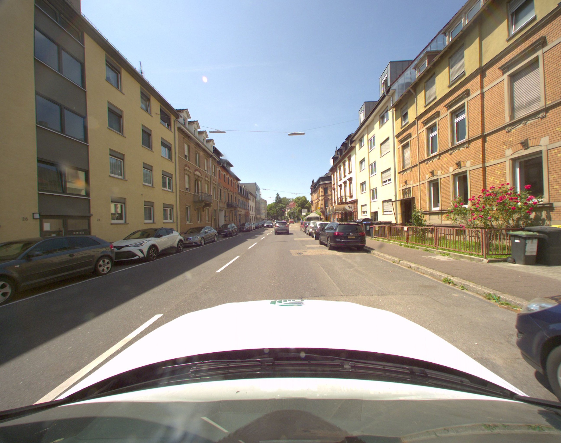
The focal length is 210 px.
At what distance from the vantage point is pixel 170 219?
63.9ft

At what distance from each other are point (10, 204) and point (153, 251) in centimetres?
495

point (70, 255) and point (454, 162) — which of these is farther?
point (454, 162)

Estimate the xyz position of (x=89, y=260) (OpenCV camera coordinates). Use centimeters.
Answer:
(-608, 126, 655)

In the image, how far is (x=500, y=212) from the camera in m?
7.59

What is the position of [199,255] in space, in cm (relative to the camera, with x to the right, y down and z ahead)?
(-420, 173, 1039)

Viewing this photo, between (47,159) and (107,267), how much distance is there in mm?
6238

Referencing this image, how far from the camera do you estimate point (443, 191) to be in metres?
12.1

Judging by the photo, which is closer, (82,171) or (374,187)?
(82,171)

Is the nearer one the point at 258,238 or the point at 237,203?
the point at 258,238

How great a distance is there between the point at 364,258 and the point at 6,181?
1379 centimetres

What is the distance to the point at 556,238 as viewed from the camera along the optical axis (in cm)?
576

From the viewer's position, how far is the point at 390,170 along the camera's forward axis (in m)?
18.7

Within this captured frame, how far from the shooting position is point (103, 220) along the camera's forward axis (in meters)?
11.7

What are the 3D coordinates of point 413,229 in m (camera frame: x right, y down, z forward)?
(7.43, 0.52, 12.10)

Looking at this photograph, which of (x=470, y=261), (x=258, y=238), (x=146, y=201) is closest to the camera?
(x=470, y=261)

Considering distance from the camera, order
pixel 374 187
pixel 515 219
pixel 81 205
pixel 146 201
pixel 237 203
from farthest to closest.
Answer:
pixel 237 203
pixel 374 187
pixel 146 201
pixel 81 205
pixel 515 219

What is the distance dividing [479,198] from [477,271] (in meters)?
4.55

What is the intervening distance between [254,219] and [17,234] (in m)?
62.7

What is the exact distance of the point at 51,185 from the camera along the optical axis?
430 inches

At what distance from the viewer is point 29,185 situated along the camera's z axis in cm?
839

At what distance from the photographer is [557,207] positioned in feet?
23.2

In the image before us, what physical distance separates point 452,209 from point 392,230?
3.76 m
